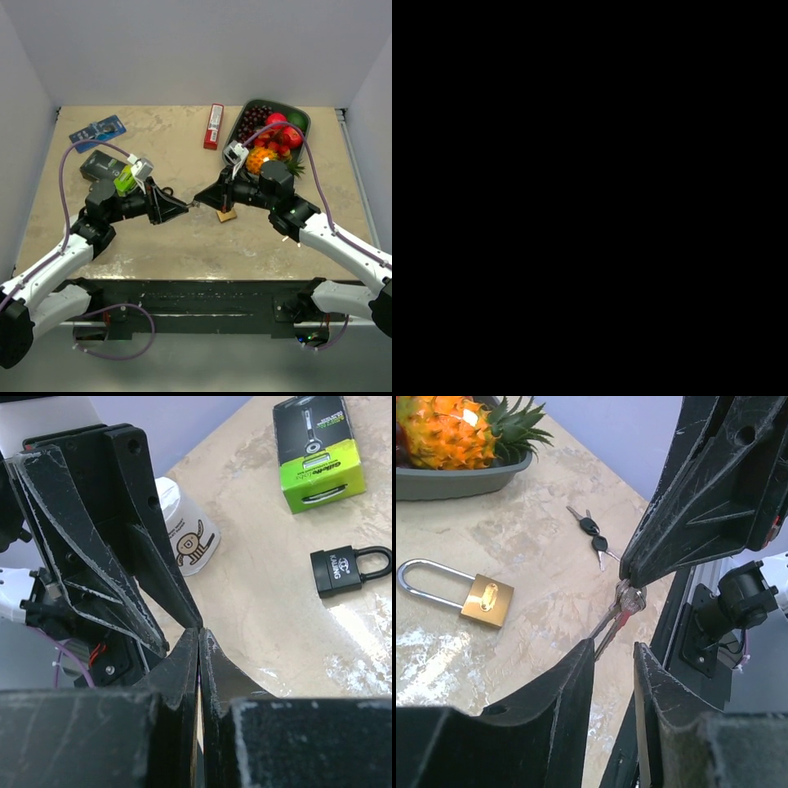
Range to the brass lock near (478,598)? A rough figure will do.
35 cm

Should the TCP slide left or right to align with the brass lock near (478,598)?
left

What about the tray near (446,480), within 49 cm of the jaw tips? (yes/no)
yes

